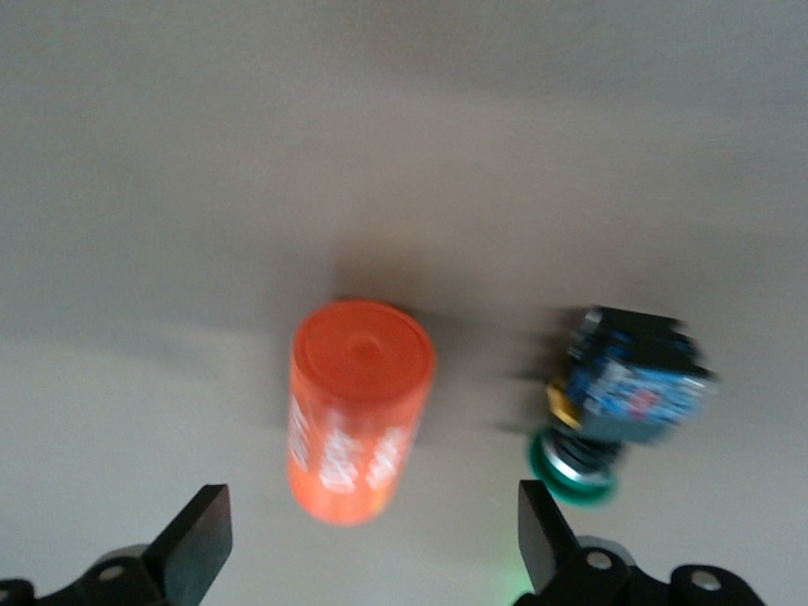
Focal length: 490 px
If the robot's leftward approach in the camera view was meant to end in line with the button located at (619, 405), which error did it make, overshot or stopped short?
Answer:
overshot
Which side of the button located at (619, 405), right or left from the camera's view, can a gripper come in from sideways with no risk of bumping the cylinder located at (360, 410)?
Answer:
right
